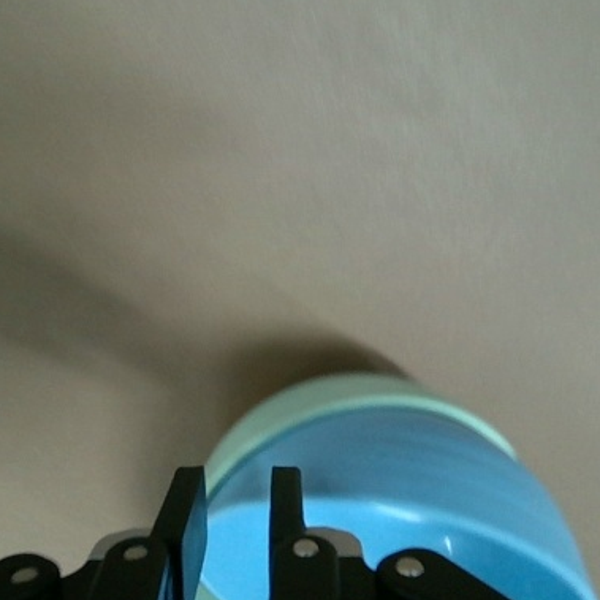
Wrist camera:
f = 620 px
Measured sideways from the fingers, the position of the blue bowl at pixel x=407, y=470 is 4.7 centimetres to the right.
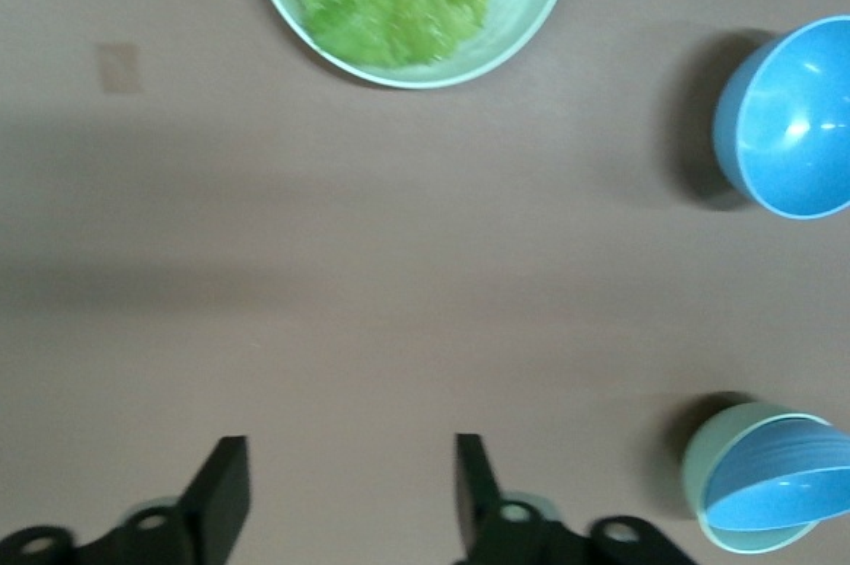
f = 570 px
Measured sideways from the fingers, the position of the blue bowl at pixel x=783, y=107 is 30.2 centimetres to the right.
